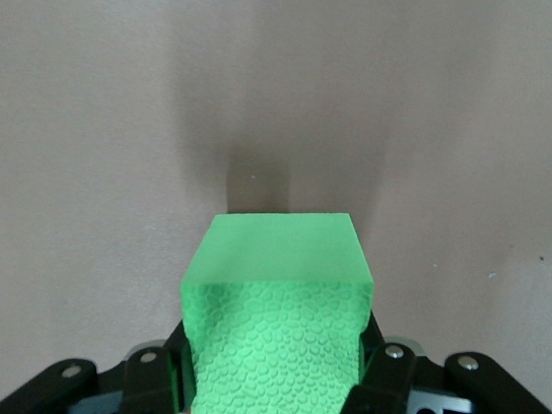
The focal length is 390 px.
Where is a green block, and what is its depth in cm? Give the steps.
Pixel: (278, 286)
Endpoints: (184, 314), (368, 314)
Span in the image = 368 - 184 = 184 px
Physical span: about 5.8 cm
Depth = focal length * physical span / span in the image = 390 * 5.8 / 184 = 12.3 cm
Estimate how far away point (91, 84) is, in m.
0.169
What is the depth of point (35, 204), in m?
0.179
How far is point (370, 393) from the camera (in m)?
0.088
